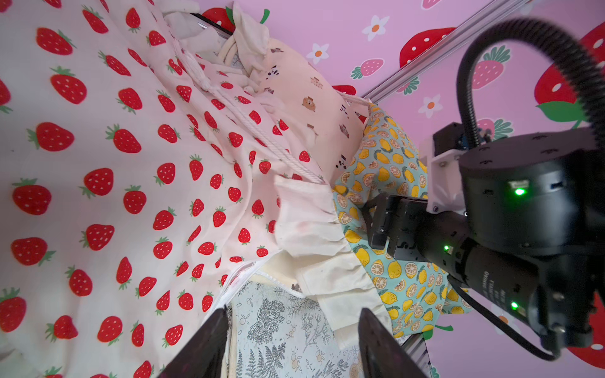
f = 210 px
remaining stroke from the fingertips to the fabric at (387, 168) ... 231 mm
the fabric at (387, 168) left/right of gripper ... right
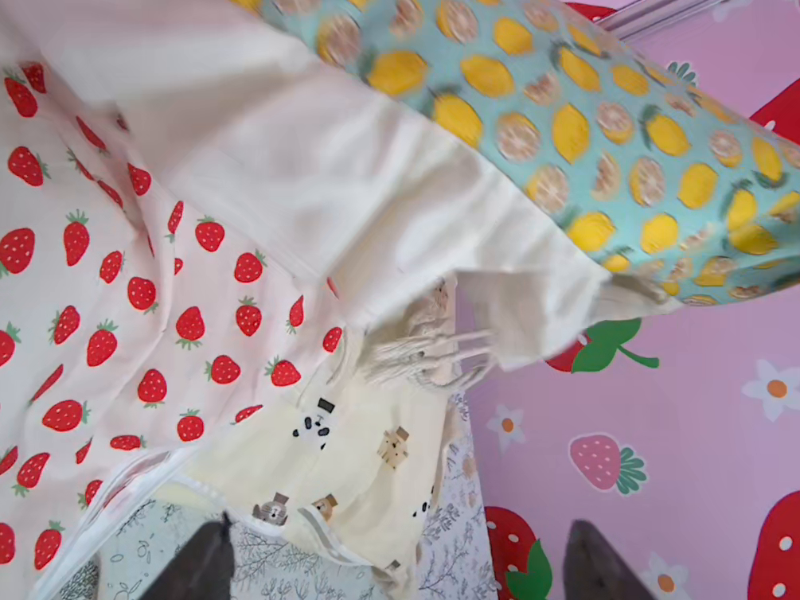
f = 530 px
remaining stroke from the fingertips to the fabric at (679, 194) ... 175 mm
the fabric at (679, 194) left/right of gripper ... right
